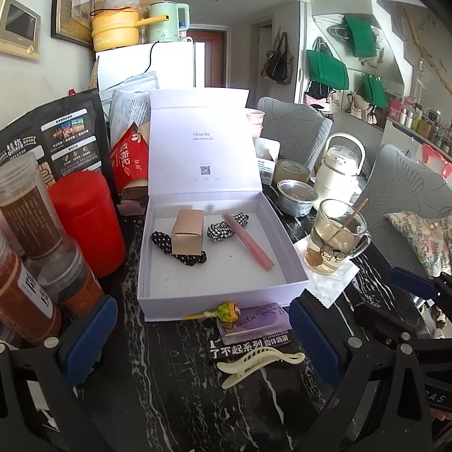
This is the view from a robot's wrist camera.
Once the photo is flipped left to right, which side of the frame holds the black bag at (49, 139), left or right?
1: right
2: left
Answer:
1: right
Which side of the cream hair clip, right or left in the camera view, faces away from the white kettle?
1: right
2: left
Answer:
2: left
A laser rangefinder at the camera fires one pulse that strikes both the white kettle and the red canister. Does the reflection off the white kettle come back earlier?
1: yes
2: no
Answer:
2: no
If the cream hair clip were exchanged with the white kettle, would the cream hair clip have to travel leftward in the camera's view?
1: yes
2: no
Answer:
2: no
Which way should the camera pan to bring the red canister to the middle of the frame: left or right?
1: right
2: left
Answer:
2: left
